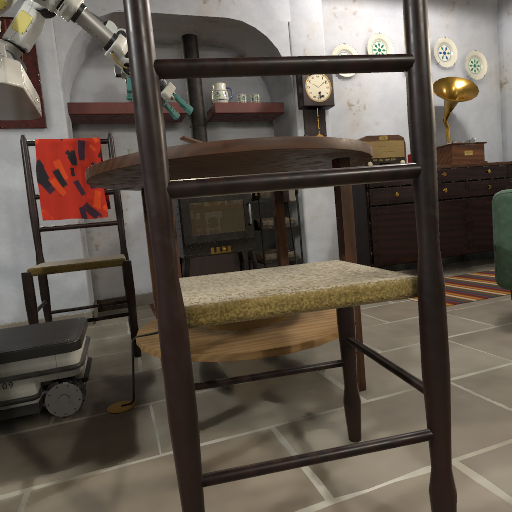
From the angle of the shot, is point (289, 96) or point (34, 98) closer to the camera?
point (34, 98)

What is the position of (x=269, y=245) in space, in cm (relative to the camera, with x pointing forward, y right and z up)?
(348.9, 11.3, 8.8)

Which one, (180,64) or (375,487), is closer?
(180,64)

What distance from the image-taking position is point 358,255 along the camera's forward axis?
3.144 m

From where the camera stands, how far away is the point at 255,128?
3.394 meters

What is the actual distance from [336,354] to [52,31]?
2.473 metres

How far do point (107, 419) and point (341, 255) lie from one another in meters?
0.882

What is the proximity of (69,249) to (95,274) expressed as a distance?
501 millimetres

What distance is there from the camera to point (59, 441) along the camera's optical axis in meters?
1.173

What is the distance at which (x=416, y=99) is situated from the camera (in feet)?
2.014

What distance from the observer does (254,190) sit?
1.915ft

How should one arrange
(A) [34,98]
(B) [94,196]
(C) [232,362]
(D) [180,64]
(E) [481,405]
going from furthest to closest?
1. (B) [94,196]
2. (C) [232,362]
3. (A) [34,98]
4. (E) [481,405]
5. (D) [180,64]

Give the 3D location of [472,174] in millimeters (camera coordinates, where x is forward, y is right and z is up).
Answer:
(3241, 1685, 634)

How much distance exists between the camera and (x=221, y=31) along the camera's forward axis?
3.027 meters

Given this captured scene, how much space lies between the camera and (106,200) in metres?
2.175

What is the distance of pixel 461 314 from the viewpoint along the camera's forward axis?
2.092m

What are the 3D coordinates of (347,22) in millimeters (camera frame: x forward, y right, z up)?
(3391, 745, 1901)

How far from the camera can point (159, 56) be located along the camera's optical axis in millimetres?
3124

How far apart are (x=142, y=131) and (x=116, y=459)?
0.872 metres

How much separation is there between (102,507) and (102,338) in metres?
1.508

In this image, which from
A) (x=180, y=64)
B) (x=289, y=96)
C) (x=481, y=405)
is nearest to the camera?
(x=180, y=64)

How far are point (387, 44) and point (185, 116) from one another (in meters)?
1.813
